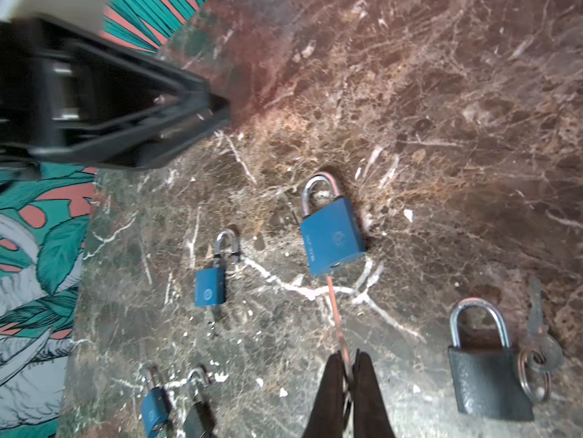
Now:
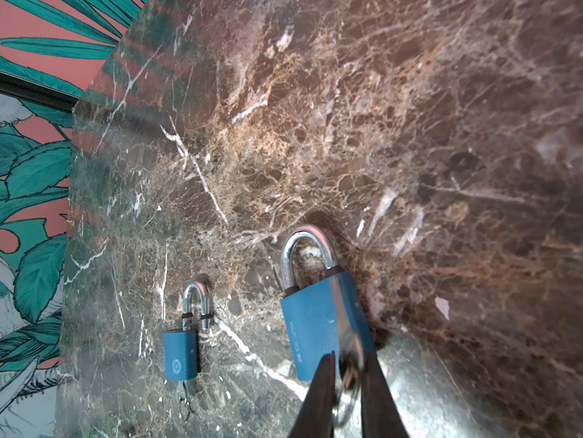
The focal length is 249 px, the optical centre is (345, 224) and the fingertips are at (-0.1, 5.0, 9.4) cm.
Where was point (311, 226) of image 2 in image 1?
[324, 172]
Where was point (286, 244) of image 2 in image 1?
[305, 187]
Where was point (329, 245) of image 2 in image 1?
[336, 184]
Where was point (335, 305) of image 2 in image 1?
[341, 217]
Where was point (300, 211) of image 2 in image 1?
[315, 167]
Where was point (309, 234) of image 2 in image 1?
[322, 178]
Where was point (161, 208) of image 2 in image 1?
[195, 179]
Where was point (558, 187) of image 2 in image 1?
[473, 135]
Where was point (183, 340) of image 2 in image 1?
[215, 273]
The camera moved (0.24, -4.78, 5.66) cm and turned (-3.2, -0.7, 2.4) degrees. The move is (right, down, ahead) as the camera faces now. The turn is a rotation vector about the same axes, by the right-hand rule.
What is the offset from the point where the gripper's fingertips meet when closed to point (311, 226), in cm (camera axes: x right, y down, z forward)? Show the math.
Match in image 1: (324, 172)
Lens distortion: small
Corrected for the turn = (324, 172) rotated by (3.2, 0.7, -2.4) degrees = (324, 158)
Disparity in y = 158 - 226 = -68 px
Pixels from centre = 158 - 224 = -66 px
Depth = (focal length · move down - pixels from centre · move ahead) / disparity = (249 · (-4.78) - (-66) · 5.66) / (-68) = (-1190.22 - (-373.56)) / (-68) = -816.66 / (-68) = 12.0 cm
Right of the camera = (x - centre x) · depth / focal length = (311 - 345) · 12.0 / 249 = -1.6 cm
Down from the camera = (y - centre y) · depth / focal length = (226 - 224) · 12.0 / 249 = 0.1 cm
Offset = (right, down, depth) - fingertips = (-1.6, 0.1, 12.0) - (-0.1, 5.0, 9.4) = (-1.5, -4.9, 2.6) cm
Between the fingers? no
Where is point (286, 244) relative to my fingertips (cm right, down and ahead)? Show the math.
Match in image 1: (305, 187)
Lens distortion: small
Corrected for the turn = (305, 187) rotated by (3.2, 0.7, -2.4) degrees = (306, 174)
Disparity in y = 174 - 244 = -70 px
Pixels from centre = 174 - 224 = -50 px
Depth = (focal length · move down - pixels from centre · move ahead) / disparity = (249 · (-4.78) - (-50) · 5.66) / (-70) = (-1190.22 - (-283)) / (-70) = -907.22 / (-70) = 13.0 cm
Right of the camera = (x - centre x) · depth / focal length = (286 - 345) · 13.0 / 249 = -3.1 cm
Down from the camera = (y - centre y) · depth / focal length = (244 - 224) · 13.0 / 249 = 1.0 cm
Offset = (right, down, depth) - fingertips = (-3.1, 1.0, 13.0) - (-0.1, 5.0, 9.4) = (-3.0, -4.0, 3.6) cm
Between the fingers? no
